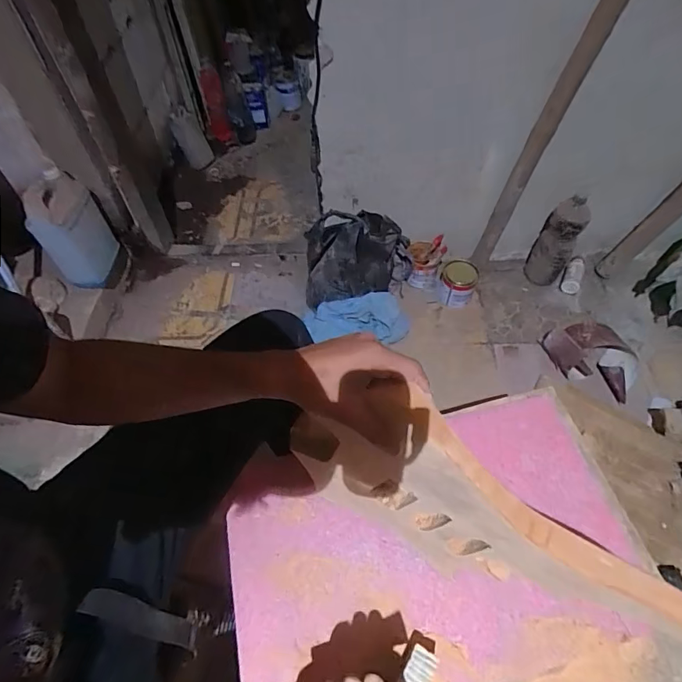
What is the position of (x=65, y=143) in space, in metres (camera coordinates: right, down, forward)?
(-0.713, -0.513, 1.135)

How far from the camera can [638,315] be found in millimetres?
1336

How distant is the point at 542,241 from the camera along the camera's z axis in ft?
4.36

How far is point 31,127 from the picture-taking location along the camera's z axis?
3.623 feet

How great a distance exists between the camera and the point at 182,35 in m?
1.55

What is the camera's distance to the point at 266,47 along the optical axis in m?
1.94

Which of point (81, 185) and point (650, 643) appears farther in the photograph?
point (81, 185)

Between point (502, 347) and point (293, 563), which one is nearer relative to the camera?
point (293, 563)

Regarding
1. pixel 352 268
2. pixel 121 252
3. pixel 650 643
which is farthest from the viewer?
pixel 121 252

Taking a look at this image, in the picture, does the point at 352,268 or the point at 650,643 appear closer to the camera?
the point at 650,643

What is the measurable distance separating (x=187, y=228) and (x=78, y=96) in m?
0.62

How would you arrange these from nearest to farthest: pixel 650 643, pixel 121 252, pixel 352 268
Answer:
pixel 650 643 → pixel 352 268 → pixel 121 252

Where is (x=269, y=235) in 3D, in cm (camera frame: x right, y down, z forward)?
(-25.6, -38.0, 157.7)

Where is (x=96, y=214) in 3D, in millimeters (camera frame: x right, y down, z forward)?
(-709, -367, 1270)

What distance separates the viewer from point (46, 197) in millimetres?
1081

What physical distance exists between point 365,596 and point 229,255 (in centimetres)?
117.5

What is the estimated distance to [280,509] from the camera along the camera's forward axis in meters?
0.64

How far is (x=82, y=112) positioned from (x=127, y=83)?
0.39m

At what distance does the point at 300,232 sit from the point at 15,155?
32.60 inches

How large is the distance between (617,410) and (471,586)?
82.7 centimetres

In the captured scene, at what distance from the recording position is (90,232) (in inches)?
50.20

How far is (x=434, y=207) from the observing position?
1469 mm

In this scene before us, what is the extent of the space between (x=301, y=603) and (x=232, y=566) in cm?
10.5
